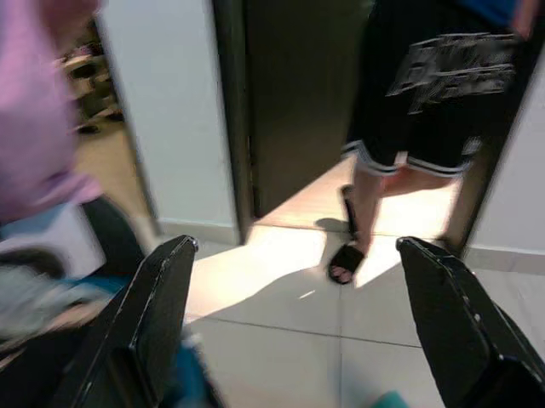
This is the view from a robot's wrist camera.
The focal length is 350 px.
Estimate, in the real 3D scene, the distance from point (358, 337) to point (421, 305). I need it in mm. 988mm.
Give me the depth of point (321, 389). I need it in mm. 877mm.
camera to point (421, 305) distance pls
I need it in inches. 3.7in.
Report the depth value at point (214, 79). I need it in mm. 997mm.
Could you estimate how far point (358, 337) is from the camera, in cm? 99.5cm.
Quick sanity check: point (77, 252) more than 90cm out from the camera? No.
